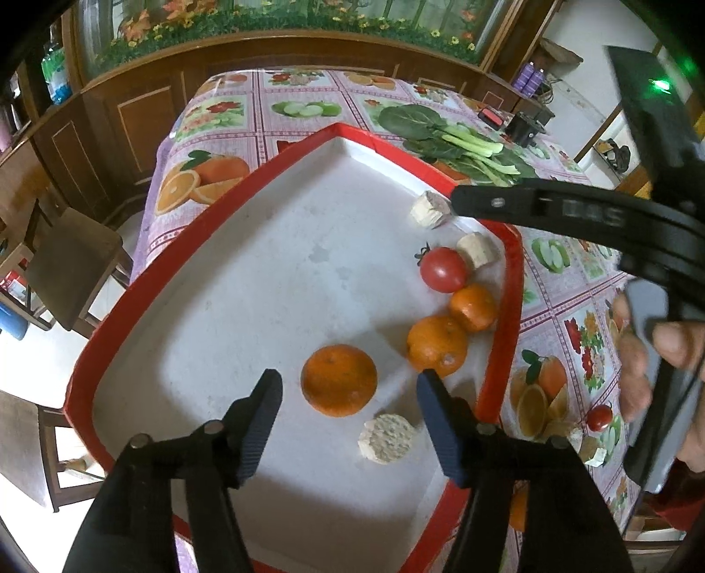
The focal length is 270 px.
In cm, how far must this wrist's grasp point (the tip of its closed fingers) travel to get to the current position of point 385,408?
3.4

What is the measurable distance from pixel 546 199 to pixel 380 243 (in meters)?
0.13

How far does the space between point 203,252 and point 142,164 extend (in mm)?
1168

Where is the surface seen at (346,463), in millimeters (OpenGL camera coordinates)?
(-1, -84, -125)

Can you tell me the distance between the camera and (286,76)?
0.29 meters

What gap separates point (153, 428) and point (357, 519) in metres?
0.12

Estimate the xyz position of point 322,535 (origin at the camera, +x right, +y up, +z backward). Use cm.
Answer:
(-1.4, -12.3, -10.4)

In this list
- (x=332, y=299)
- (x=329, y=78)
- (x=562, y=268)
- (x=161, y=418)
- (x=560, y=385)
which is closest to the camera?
(x=161, y=418)

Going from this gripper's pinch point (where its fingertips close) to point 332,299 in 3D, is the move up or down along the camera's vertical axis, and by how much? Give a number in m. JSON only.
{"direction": "up", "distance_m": 0.037}

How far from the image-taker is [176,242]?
125 millimetres

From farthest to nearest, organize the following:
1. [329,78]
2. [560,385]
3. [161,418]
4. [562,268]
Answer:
[329,78], [562,268], [560,385], [161,418]

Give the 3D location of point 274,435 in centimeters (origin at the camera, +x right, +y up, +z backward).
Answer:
(-3.7, -6.7, -12.2)

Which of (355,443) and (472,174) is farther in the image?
(472,174)

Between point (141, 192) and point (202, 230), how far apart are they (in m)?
1.25

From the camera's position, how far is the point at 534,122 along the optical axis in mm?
338

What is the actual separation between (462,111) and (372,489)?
553 millimetres

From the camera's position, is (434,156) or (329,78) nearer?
(434,156)

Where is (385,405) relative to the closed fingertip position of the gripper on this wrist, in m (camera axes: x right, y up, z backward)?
(0.021, -0.022, -0.013)

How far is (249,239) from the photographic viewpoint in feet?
0.54

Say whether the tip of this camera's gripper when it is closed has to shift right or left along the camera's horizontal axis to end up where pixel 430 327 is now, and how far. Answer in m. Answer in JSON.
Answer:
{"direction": "right", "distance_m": 0.044}

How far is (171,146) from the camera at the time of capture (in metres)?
0.21

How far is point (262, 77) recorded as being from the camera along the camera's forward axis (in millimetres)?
283

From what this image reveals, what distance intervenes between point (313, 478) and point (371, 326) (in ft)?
0.31

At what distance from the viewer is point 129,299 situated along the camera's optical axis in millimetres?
106

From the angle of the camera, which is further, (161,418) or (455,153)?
(455,153)

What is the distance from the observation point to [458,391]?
0.16 m

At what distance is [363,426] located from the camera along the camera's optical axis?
0.444 feet
